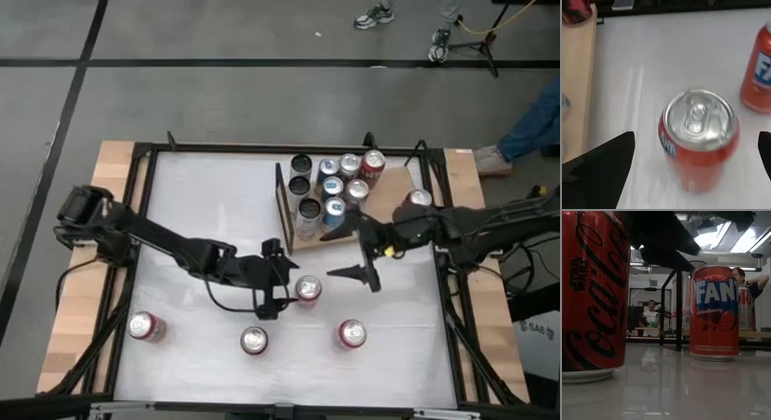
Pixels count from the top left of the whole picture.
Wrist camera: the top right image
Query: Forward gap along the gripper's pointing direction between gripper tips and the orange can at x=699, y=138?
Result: About 1.5 cm along the axis.
